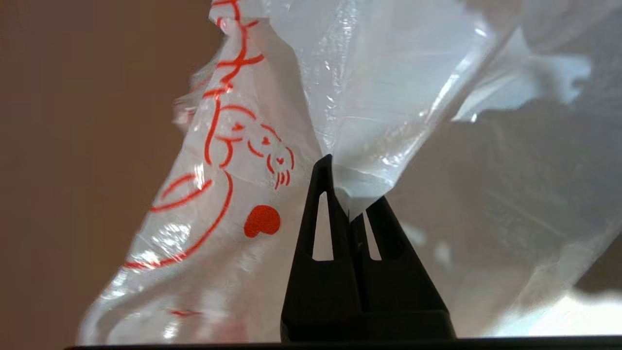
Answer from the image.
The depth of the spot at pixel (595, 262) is 17.0 cm.
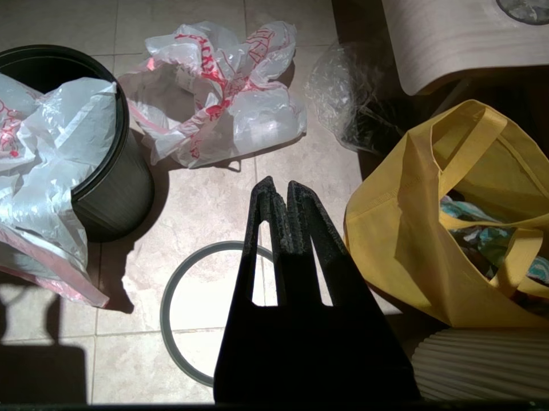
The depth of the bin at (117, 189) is 52.4 cm.
